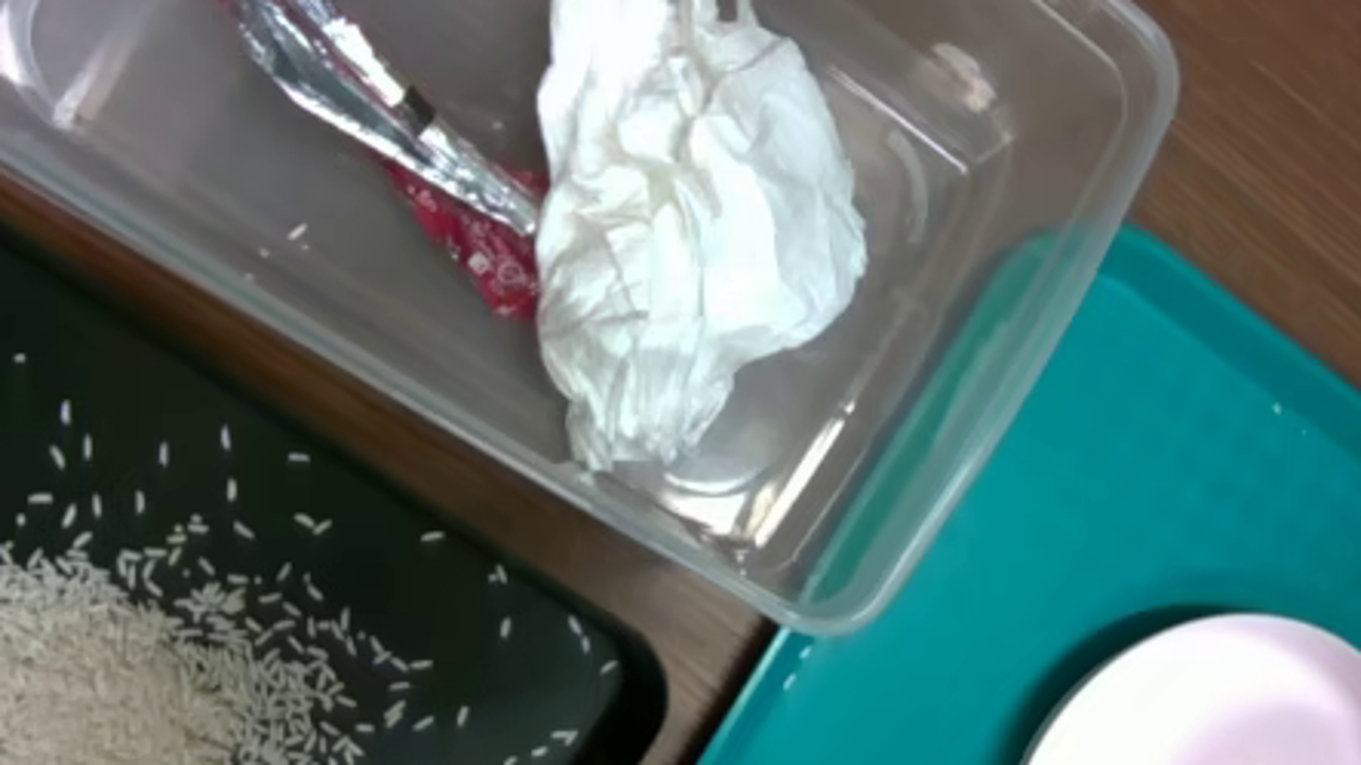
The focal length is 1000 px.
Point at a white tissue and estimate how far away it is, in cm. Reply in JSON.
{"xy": [698, 228], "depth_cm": 29.4}
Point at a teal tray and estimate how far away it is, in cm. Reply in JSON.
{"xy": [1202, 483], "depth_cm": 38.5}
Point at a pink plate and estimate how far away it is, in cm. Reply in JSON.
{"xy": [1242, 714], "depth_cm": 38.5}
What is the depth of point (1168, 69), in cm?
26.1
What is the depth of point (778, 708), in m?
0.36
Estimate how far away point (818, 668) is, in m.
0.36
